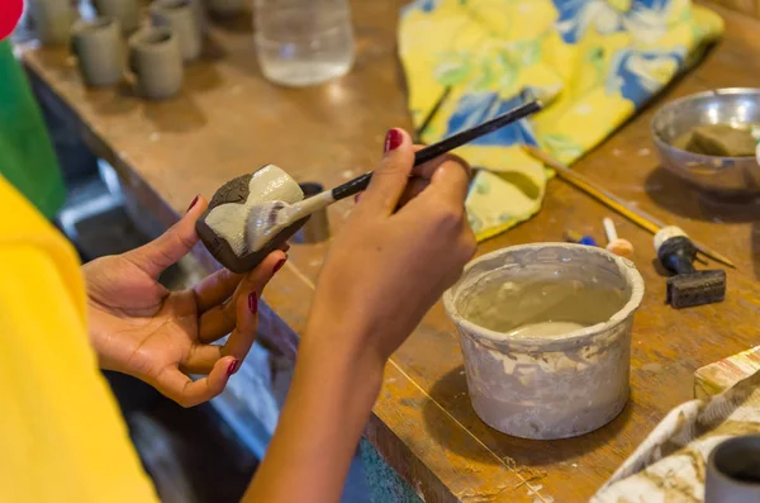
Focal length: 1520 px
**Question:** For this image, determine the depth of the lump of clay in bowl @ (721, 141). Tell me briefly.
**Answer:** Maybe 1065 mm.

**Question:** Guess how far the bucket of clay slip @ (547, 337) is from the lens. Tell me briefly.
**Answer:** It's 835 mm away.

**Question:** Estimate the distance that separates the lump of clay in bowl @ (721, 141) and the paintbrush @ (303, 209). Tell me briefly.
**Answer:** I get 347 mm.

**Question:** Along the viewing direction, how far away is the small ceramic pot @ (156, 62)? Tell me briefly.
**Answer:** It's about 1379 mm away.

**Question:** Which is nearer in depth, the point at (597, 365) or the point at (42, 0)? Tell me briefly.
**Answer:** That's the point at (597, 365).

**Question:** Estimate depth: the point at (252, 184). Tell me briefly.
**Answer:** Approximately 907 mm.

